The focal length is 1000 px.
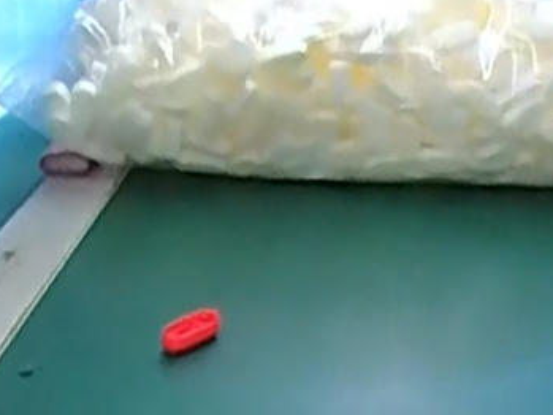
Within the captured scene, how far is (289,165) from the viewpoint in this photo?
2.267 ft

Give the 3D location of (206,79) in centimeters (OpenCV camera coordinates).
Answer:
(-4.4, -8.2, 64.9)

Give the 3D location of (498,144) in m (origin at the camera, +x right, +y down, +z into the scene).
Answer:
(0.152, -0.043, 0.676)

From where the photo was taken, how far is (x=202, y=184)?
2.281ft

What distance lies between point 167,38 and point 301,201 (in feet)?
0.454

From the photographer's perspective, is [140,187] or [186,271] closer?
[186,271]

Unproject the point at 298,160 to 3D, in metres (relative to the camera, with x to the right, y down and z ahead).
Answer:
(0.015, -0.032, 0.688)

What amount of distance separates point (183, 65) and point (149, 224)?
0.347 ft

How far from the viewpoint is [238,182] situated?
69.6cm

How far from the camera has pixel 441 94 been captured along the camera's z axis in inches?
26.06

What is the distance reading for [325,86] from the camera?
653mm

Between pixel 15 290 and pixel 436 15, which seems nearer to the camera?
pixel 15 290

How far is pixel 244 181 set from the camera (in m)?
0.697

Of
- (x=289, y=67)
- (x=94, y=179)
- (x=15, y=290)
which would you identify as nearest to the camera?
(x=15, y=290)

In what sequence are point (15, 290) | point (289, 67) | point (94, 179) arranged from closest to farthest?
1. point (15, 290)
2. point (289, 67)
3. point (94, 179)

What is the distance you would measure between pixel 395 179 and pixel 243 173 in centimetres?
10.6

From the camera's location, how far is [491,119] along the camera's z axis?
66.1 centimetres

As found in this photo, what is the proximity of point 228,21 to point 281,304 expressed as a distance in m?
0.214

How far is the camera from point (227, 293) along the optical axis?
58.5 cm

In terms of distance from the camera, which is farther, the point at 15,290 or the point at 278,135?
the point at 278,135

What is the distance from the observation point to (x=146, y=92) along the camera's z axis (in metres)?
0.663

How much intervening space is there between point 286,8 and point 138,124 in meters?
0.123

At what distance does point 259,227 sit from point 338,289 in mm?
78
